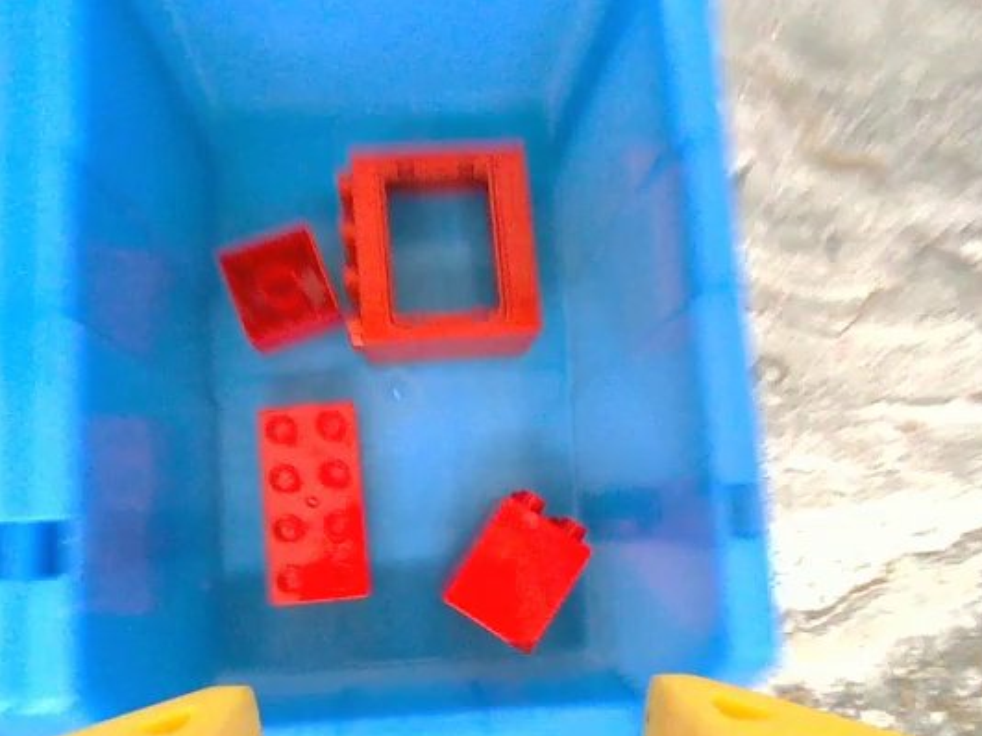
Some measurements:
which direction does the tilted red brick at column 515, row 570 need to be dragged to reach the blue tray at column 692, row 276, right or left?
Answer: Right
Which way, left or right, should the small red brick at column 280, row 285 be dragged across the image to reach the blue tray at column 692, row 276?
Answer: Right
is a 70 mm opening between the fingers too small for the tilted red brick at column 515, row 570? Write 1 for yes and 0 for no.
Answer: 0
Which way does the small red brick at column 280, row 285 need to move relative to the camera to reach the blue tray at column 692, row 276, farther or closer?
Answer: Closer
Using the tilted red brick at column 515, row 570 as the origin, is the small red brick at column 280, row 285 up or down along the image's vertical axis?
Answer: Up
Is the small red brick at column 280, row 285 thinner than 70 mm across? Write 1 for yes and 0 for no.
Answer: 1
